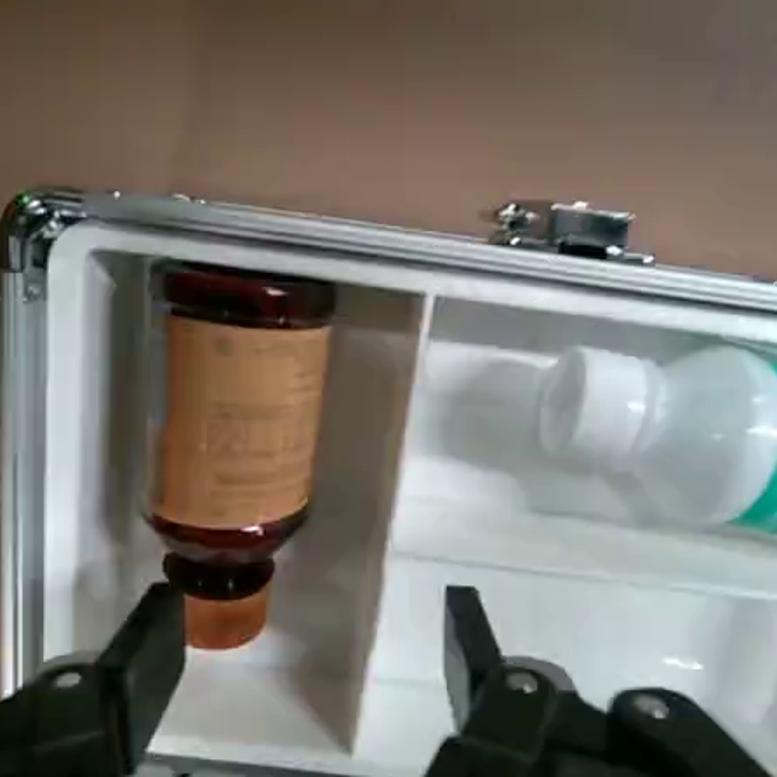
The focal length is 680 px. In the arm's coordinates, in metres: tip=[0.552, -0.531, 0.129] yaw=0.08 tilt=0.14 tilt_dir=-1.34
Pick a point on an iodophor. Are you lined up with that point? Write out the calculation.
Iodophor: pixel (239, 425)
Where the gripper would land: (323, 522)
Gap right in the picture ≈ -0.018 m
Gap up in the picture ≈ 0.044 m
Picture right, in the arm's axes = (cos(yaw), sin(yaw)) = (cos(0.08), sin(0.08)) = (0.997, 0.080)
Picture up, in the arm's axes = (-sin(yaw), cos(yaw)) = (-0.080, 0.997)
Move = gap right × picture right + gap up × picture up = -0.018 × (0.997, 0.080) + 0.044 × (-0.080, 0.997) = (-0.021, 0.042) m
New position = tip + move = (0.552, -0.531) + (-0.021, 0.042) = (0.531, -0.489) m
Distance to move = √((-0.021)² + 0.042²) = 0.047 m
Lined up (within 0.02 m)? 0.047 ≥ 0.02, so no
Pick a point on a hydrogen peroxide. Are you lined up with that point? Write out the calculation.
Hydrogen peroxide: pixel (743, 451)
Where the gripper would land: (323, 522)
Gap right in the picture ≈ 0.098 m
Gap up in the picture ≈ 0.036 m
Picture right, in the arm's axes = (cos(yaw), sin(yaw)) = (cos(0.08), sin(0.08)) = (0.997, 0.080)
Picture up, in the arm's axes = (-sin(yaw), cos(yaw)) = (-0.080, 0.997)
Move = gap right × picture right + gap up × picture up = 0.098 × (0.997, 0.080) + 0.036 × (-0.080, 0.997) = (0.095, 0.044) m
New position = tip + move = (0.552, -0.531) + (0.095, 0.044) = (0.647, -0.487) m
Distance to move = √(0.095² + 0.044²) = 0.105 m
Lined up (within 0.02 m)? 0.105 ≥ 0.02, so no
